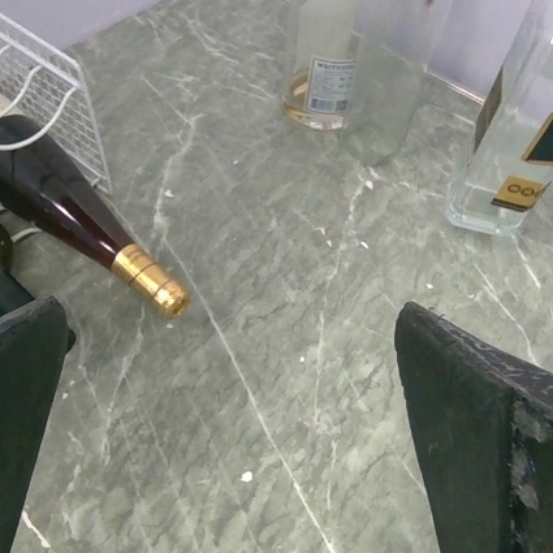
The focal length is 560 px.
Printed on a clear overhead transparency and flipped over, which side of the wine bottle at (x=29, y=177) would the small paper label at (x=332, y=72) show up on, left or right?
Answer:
left
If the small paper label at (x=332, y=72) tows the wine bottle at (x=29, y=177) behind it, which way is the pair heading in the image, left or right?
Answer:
right
